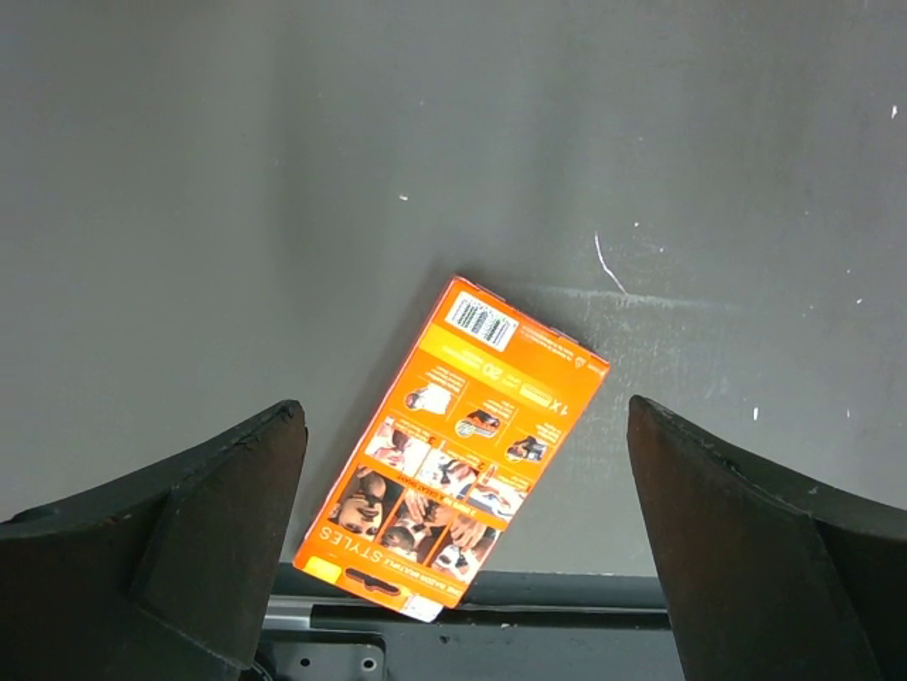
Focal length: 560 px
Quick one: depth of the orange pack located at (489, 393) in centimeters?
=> 29.9 centimetres
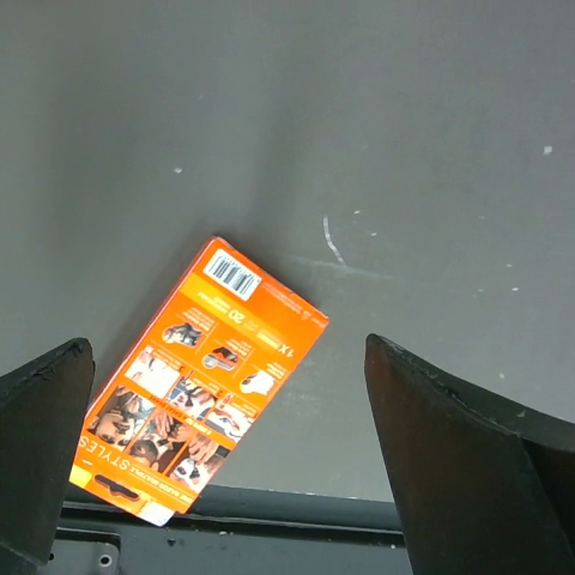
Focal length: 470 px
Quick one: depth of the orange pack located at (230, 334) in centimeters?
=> 31.1 centimetres
